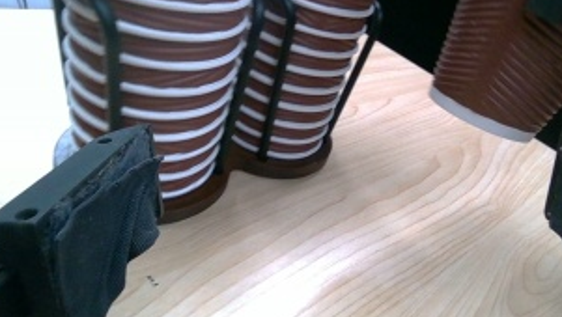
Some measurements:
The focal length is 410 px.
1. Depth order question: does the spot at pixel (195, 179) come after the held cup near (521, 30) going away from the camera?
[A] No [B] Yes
B
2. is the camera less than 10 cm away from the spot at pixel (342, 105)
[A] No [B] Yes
A
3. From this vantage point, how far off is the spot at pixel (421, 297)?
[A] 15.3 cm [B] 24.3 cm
B
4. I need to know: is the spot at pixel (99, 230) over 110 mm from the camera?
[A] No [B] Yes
A
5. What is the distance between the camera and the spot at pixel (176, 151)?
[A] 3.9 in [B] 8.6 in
B
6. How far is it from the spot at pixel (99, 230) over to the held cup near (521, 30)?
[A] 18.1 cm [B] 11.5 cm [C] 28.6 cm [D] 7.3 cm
A
